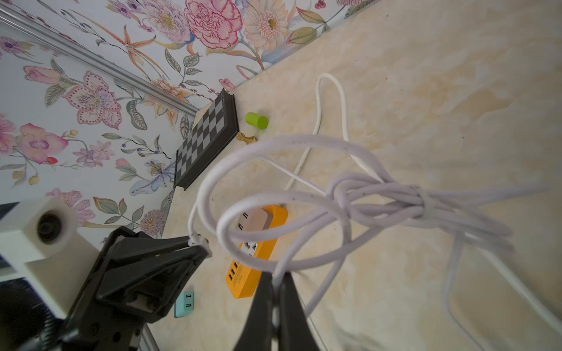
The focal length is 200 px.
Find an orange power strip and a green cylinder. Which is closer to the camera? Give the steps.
Orange power strip: pixel (241, 278), depth ≈ 32.7 cm
Green cylinder: pixel (254, 120), depth ≈ 44.0 cm
Compare the depths: 32.7 < 44.0
Answer: orange power strip
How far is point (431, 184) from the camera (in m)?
0.211
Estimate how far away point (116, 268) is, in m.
0.168
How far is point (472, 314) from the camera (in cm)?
16.7
